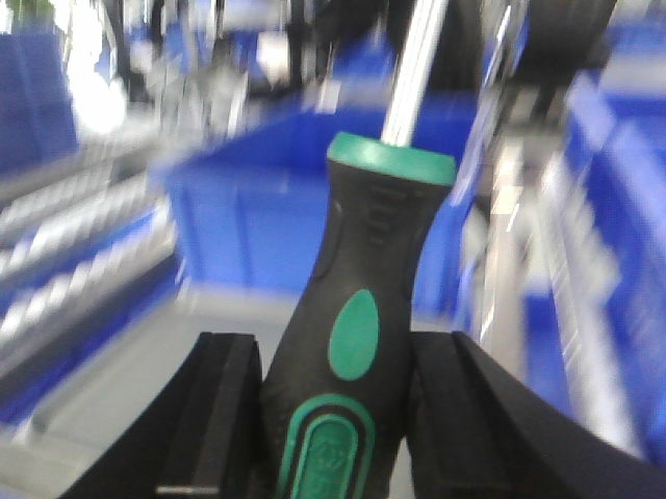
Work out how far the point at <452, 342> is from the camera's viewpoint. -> ~11.0 cm
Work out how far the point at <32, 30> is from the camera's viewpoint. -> ~114.2 cm
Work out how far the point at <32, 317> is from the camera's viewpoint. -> ~56.3 cm
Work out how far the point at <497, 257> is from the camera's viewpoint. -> ~62.1 cm
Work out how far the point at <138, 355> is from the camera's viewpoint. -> ~52.2 cm
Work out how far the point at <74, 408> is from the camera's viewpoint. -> ~45.9 cm
